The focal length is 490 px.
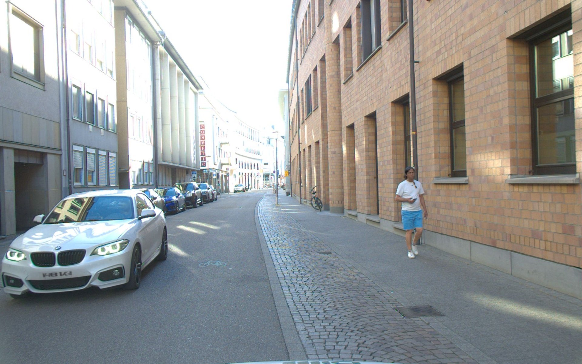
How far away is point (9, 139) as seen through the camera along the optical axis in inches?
593

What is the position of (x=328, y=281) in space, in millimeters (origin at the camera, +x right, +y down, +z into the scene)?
(520, 1554, 7785)

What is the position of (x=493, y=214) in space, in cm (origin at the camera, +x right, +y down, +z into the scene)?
(331, 56, 817)

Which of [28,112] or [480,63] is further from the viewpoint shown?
[28,112]

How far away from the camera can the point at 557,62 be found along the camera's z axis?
7541 millimetres

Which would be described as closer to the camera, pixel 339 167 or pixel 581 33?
pixel 581 33

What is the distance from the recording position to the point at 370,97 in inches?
619

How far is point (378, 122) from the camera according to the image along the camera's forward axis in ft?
48.7

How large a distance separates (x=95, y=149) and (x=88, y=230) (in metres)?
17.2

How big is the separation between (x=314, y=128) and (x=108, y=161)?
10890 mm

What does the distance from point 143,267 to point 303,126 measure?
25514mm

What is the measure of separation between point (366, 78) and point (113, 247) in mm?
11228

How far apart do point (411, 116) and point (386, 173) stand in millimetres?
2700

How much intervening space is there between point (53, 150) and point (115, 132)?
8147mm

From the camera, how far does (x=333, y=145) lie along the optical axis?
22.0m

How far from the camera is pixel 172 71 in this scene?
142 feet

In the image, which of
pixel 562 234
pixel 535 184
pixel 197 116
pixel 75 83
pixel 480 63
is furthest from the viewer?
pixel 197 116

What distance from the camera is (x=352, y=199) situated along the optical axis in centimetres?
1942

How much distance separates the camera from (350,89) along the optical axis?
1860 cm

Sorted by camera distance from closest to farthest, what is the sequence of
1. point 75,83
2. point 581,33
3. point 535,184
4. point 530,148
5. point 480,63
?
1. point 581,33
2. point 535,184
3. point 530,148
4. point 480,63
5. point 75,83

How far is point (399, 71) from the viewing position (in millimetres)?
12755

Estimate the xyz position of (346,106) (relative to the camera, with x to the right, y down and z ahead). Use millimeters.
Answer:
(2019, -2726, 19338)
